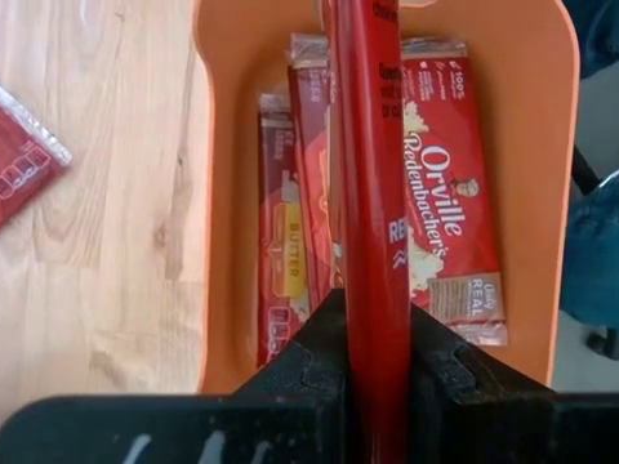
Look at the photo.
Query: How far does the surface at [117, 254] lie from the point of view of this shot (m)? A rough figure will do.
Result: 0.31 meters
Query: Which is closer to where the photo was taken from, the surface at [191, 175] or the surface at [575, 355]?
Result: The surface at [191, 175]
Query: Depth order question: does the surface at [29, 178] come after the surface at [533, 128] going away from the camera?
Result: Yes
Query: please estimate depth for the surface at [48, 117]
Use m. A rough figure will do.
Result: 0.29 meters
